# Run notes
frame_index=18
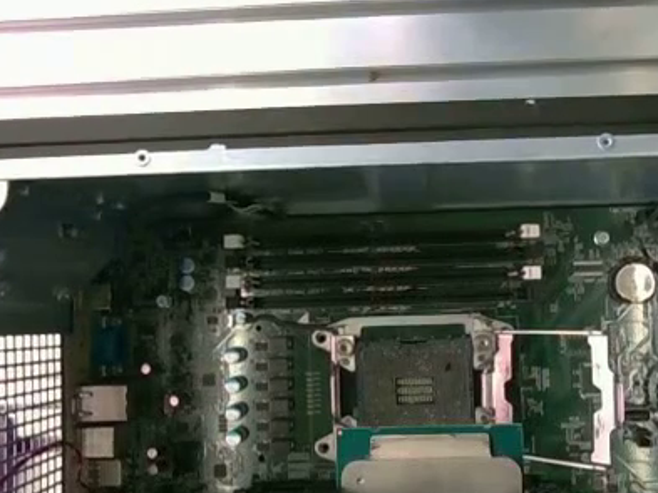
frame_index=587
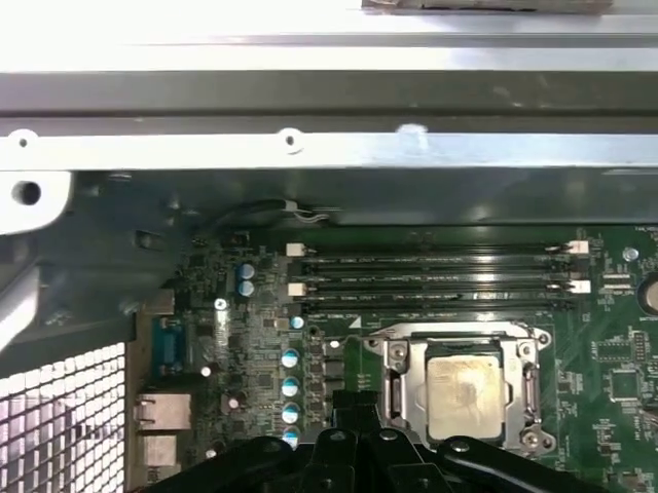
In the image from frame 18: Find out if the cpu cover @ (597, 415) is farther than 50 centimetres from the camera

No

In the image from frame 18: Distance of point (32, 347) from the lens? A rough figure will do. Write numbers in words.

Thirty centimetres

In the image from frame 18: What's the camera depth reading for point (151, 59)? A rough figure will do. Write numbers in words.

Thirty-nine centimetres

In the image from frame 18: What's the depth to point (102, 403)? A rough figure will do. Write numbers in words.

Thirty-two centimetres

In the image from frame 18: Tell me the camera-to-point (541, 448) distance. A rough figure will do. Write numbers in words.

Thirty-two centimetres

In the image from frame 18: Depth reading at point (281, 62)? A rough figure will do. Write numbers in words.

Thirty-nine centimetres

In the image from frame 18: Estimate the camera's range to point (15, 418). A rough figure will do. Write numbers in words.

Twenty-eight centimetres

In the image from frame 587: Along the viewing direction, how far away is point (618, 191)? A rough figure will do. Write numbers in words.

Fifteen centimetres

